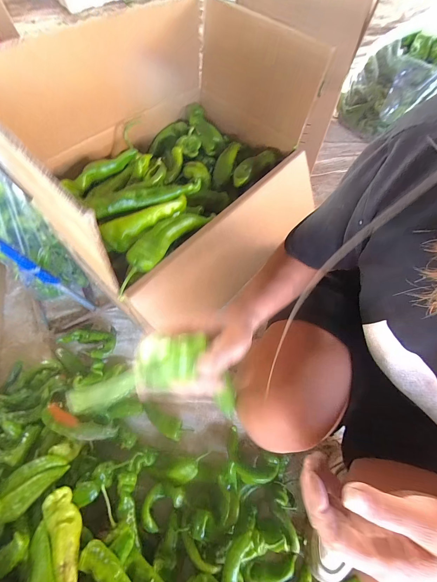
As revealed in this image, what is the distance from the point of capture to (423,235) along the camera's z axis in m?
0.174

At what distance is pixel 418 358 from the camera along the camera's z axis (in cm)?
23.7

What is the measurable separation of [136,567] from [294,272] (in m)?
0.632

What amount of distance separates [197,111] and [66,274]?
564 mm

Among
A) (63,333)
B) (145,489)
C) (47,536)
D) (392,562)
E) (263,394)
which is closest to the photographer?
(392,562)

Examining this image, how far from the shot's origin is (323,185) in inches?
42.45

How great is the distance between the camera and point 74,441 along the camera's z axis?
60.6cm

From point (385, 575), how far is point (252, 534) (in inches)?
17.65

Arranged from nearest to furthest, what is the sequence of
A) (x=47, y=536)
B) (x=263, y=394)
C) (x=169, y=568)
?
(x=263, y=394)
(x=47, y=536)
(x=169, y=568)

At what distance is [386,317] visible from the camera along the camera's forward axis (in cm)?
24.1

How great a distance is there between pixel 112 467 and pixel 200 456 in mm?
206

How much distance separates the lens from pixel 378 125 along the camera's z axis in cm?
104.3

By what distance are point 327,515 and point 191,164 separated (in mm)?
629

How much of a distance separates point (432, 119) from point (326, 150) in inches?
47.70

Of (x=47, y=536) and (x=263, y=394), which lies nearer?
(x=263, y=394)

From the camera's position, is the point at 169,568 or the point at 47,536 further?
the point at 169,568

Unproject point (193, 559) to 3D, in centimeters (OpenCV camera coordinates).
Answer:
(-5.2, 56.0, 52.6)

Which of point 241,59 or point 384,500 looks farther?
point 241,59

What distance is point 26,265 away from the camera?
0.524 meters

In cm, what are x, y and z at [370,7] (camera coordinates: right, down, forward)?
(37.8, -70.5, 62.7)

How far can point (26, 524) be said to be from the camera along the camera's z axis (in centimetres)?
49.4

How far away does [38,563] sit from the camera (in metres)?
0.436

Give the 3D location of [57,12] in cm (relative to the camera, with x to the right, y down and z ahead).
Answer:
(-109.6, -189.1, 171.3)
